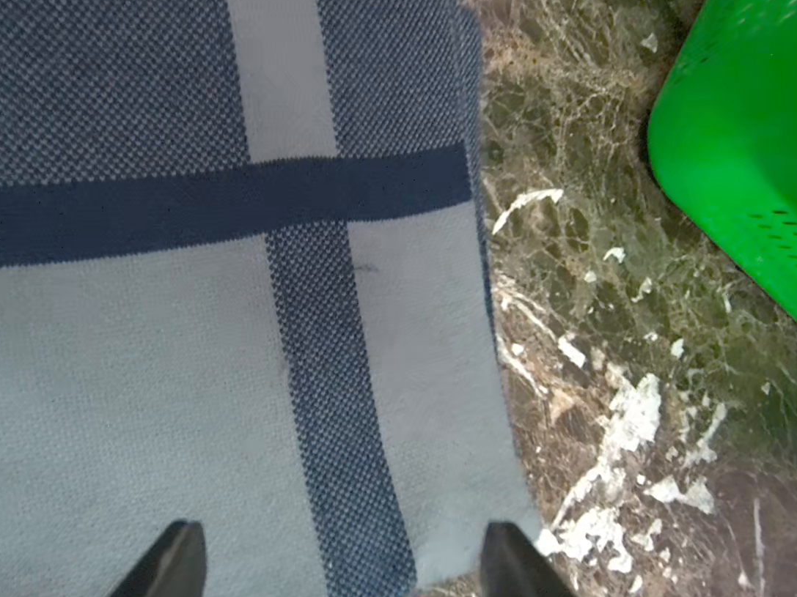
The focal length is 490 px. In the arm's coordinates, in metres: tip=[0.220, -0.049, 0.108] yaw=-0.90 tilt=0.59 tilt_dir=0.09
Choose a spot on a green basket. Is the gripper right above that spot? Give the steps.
Green basket: at (766, 165)
Spot straight below the gripper: (270, 436)
Error right in the image ≈ 0.177 m
Error up in the image ≈ 0.087 m
Image right, in the arm's axes = (cos(yaw), sin(yaw)) = (cos(-0.90), sin(-0.90)) = (0.622, -0.783)
Image up, in the arm's axes = (-sin(yaw), cos(yaw)) = (0.783, 0.622)
Move = error right * image right + error up * image up = 0.177 * (0.622, -0.783) + 0.087 * (0.783, 0.622) = (0.178, -0.084) m
Goal = tip + move = (0.220, -0.049) + (0.178, -0.084) = (0.398, -0.133) m
Distance to move = sqrt(0.178^2 + (-0.084)^2) = 0.197 m
Lined up (within 0.02 m)? 0.197 >= 0.02, so no
